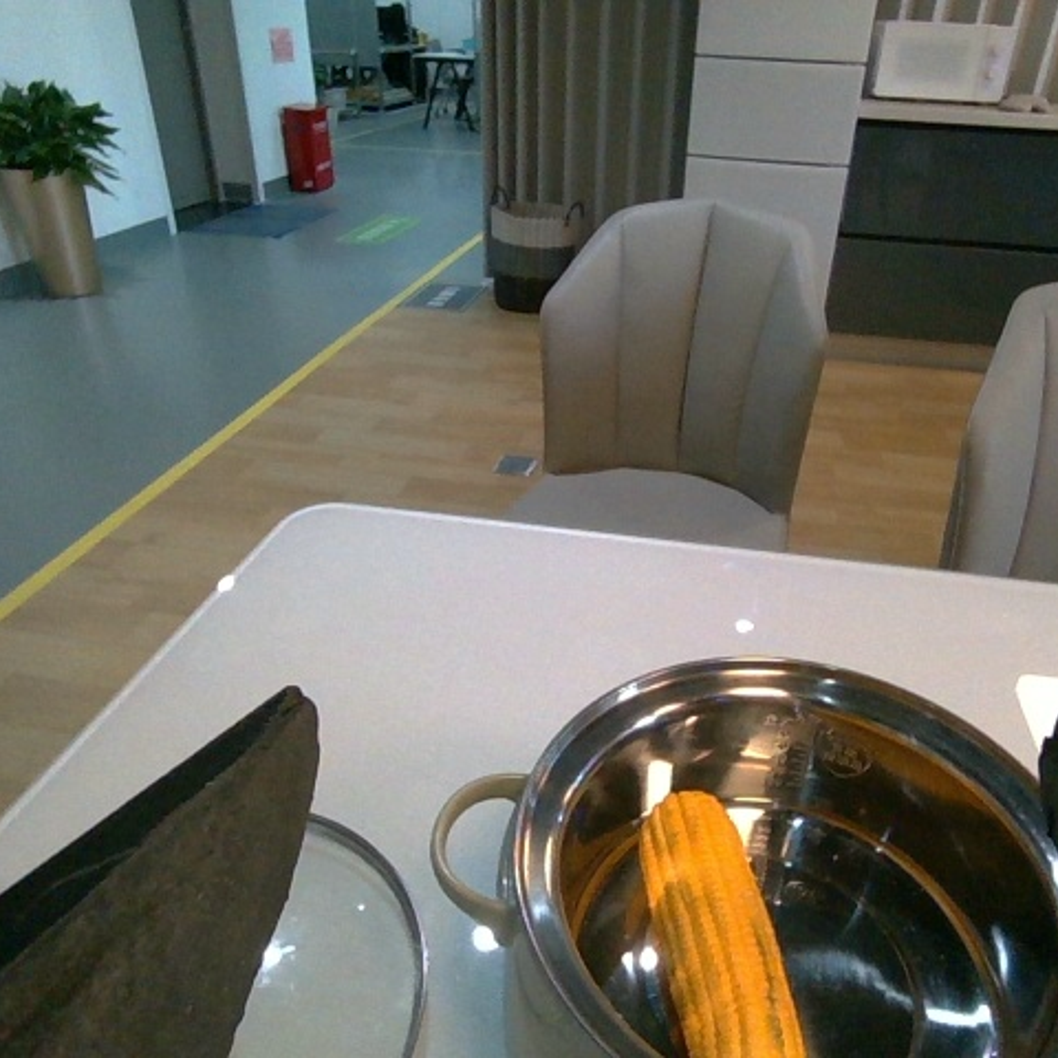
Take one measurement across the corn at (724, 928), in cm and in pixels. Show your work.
Physical span ~ 4.7 cm
Edges: (657, 946), (768, 917)
Span in pixels = sqrt((768 - 657)**2 + (946 - 917)**2) = 115 px
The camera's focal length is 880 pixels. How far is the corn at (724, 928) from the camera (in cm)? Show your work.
Distance from the camera = focal length * physical span / span in pixels = 880 * 4.7 / 115 = 36.0 cm
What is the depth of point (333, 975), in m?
0.445
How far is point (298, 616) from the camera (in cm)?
72.0
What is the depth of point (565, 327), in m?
1.462
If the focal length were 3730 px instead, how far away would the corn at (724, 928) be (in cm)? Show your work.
Distance from the camera = focal length * physical span / span in pixels = 3730 * 4.7 / 115 = 152.4 cm
